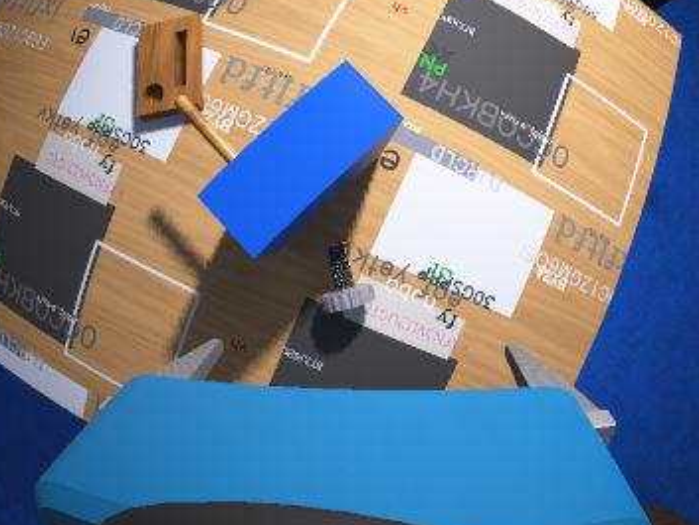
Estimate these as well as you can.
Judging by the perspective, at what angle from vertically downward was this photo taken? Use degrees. 4
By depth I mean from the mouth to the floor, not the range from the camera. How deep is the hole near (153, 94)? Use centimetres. 1.1
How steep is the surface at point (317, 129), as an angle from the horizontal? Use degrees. 0
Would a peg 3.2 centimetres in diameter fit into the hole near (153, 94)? no
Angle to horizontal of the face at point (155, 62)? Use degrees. 0
